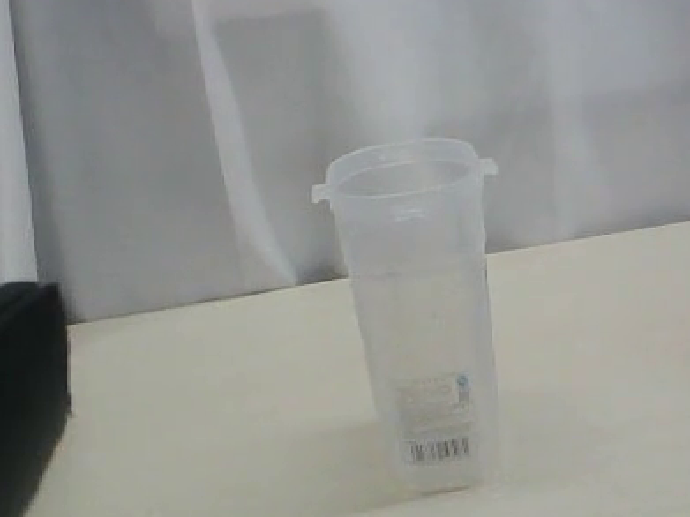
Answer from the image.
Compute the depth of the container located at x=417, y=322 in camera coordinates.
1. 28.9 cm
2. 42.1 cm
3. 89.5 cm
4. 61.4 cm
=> 2.
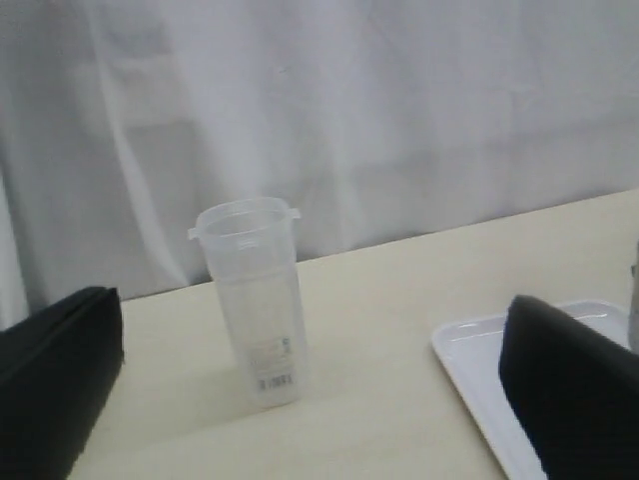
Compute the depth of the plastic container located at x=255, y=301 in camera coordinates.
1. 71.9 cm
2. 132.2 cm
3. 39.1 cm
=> 3.
